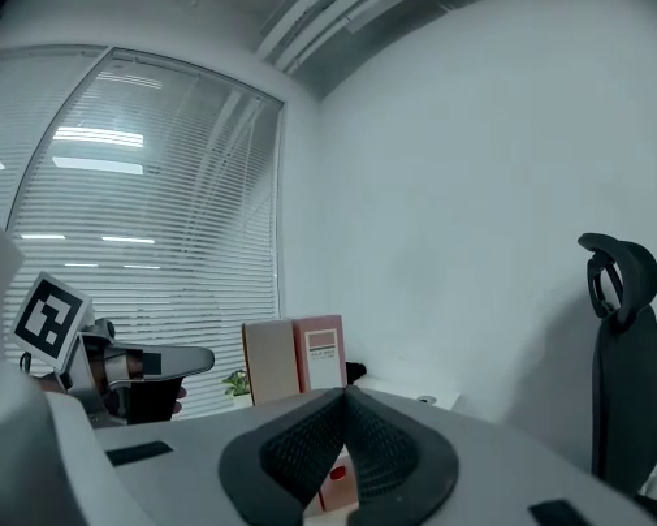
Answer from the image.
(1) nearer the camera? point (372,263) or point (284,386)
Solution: Point (284,386) is closer to the camera.
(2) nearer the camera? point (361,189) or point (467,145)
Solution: Point (467,145) is closer to the camera.
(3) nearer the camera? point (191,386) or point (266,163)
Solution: Point (191,386) is closer to the camera.
